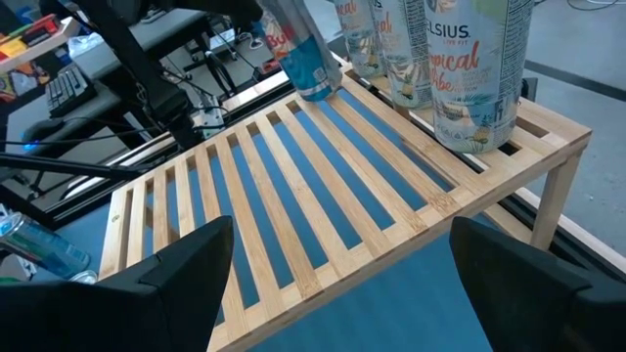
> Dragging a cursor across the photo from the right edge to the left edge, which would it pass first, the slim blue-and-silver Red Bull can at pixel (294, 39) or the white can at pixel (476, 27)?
The white can
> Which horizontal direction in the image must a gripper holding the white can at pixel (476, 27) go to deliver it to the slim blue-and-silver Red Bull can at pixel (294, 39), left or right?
Left
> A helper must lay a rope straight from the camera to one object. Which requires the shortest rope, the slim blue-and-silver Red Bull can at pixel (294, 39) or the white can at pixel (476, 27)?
The white can
